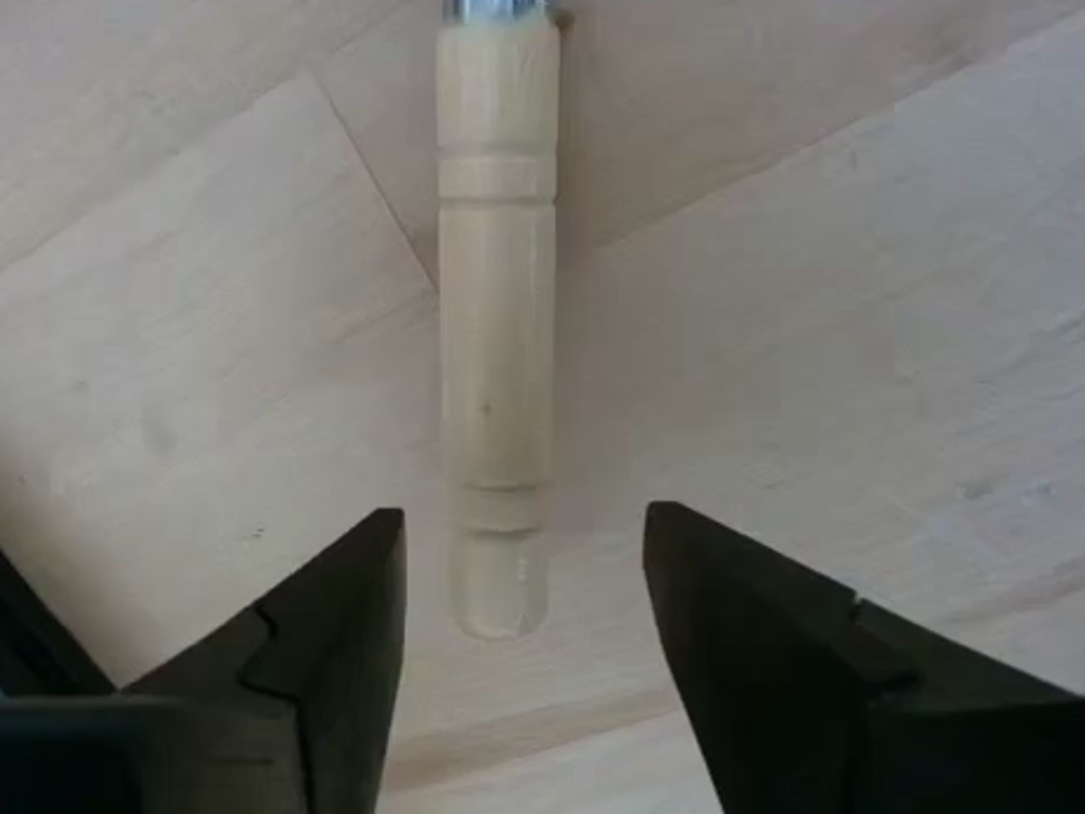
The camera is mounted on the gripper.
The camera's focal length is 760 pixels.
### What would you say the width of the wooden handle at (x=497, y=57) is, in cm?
roughly 1.6cm

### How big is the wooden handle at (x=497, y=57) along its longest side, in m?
roughly 0.091m

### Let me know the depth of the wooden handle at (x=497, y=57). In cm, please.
roughly 10.3cm

